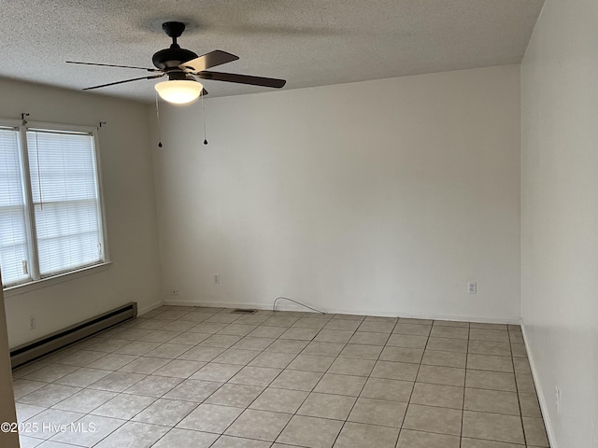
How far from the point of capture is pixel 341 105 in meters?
4.96

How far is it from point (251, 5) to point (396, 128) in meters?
2.54

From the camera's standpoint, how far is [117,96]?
16.9 feet

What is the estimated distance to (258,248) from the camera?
5.48m

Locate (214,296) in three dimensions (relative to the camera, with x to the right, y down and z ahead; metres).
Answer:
(-1.02, 0.88, 5.75)

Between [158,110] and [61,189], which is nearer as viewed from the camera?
[61,189]

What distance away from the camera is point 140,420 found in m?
3.10

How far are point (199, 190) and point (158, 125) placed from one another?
37.5 inches

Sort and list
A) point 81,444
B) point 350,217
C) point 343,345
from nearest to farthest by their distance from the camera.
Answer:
point 81,444, point 343,345, point 350,217

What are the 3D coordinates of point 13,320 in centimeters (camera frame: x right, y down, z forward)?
(-244, 83, 407)

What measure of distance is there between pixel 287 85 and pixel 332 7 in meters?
2.25

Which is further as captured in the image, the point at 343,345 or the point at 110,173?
the point at 110,173

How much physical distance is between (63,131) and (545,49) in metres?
4.11

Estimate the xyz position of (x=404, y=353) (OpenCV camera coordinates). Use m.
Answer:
(0.89, 1.09, 4.02)

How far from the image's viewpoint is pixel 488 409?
9.87ft

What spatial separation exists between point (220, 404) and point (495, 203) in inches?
121

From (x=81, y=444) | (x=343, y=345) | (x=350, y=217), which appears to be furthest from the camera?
(x=350, y=217)

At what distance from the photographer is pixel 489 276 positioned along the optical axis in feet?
15.1

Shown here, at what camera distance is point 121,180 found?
209 inches

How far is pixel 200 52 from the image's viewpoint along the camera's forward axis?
139 inches

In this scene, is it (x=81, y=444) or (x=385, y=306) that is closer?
(x=81, y=444)

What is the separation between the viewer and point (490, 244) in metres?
4.58

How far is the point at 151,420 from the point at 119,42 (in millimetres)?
2500
